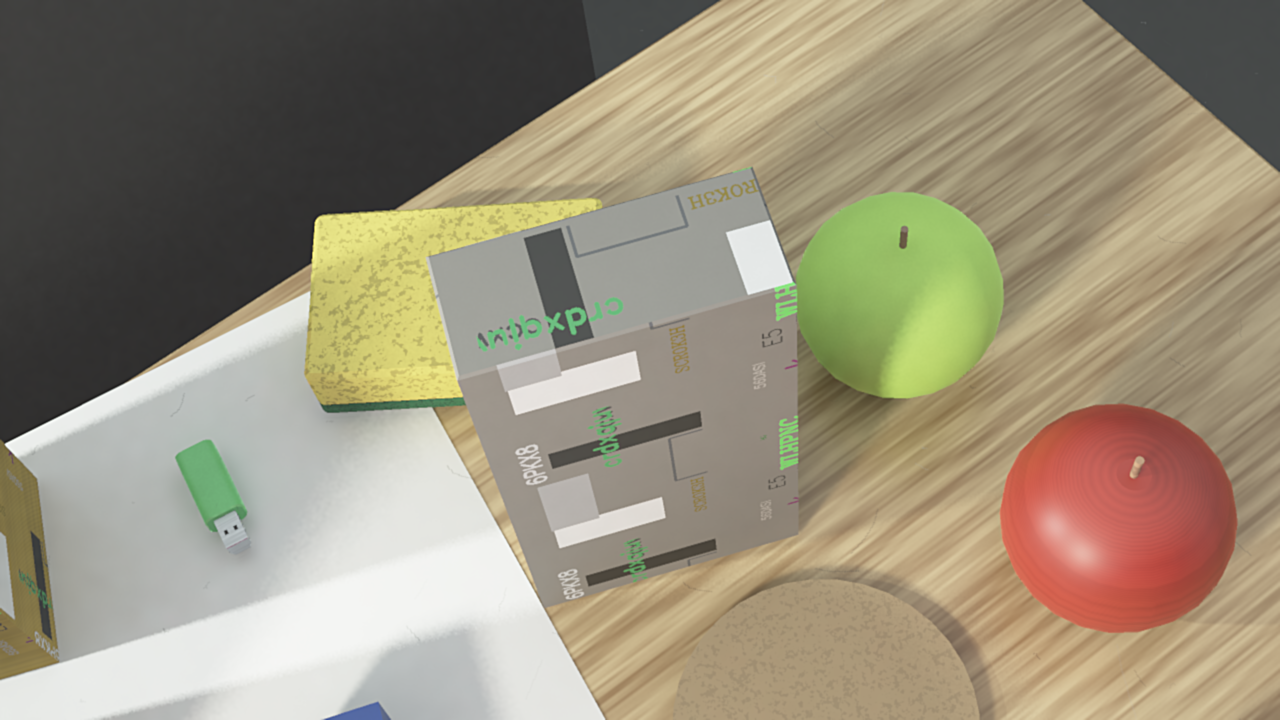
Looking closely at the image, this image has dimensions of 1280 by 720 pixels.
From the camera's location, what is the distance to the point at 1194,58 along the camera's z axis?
147.0 cm

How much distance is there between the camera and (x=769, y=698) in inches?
22.11

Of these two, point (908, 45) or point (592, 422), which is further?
point (908, 45)

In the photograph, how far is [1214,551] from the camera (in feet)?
1.716

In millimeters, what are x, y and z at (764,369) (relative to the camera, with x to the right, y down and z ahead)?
(34, 3, 479)

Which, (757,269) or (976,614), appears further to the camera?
(976,614)

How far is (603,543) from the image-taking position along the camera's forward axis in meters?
0.552

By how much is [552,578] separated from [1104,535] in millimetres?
172

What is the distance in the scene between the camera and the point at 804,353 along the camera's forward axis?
0.623m

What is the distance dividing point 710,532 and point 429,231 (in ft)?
0.499

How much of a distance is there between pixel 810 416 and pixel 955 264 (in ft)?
0.263

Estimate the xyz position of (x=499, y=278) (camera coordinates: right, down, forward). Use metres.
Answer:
(-0.036, -0.021, 0.451)

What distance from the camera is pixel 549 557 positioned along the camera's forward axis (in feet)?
1.804

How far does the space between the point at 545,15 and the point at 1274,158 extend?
614 millimetres

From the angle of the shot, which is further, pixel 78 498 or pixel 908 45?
pixel 908 45

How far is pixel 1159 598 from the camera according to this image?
52.2cm

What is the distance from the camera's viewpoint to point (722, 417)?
49.7cm

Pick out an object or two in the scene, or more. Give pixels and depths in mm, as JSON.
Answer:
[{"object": "plug", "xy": [215, 494], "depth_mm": 603}]
